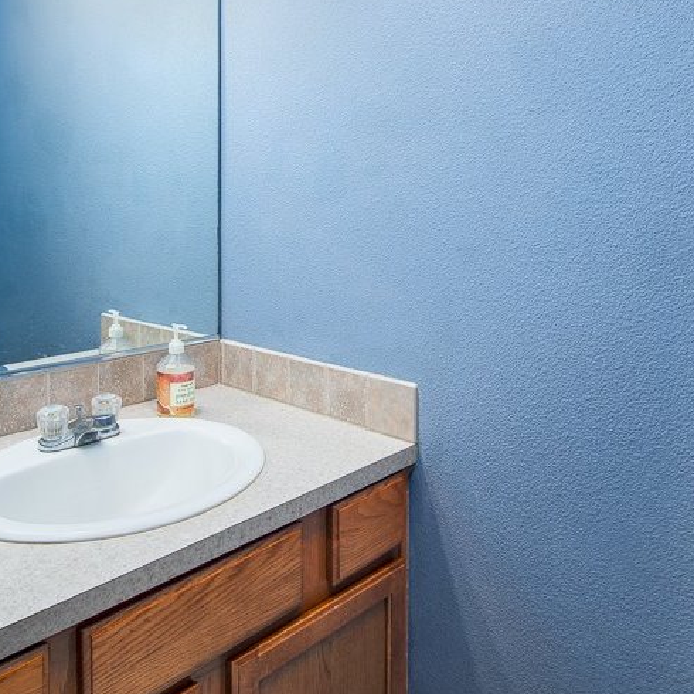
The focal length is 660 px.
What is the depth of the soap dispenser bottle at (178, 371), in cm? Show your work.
Edges: (176, 325), (175, 417)
Physical span ≈ 19.2 cm
Apparent span = sqrt((176 - 175)^2 + (417 - 325)^2) = 92 px
Distance = focal length * physical span / apparent span = 660 * 19.2 / 92 = 137.7 cm
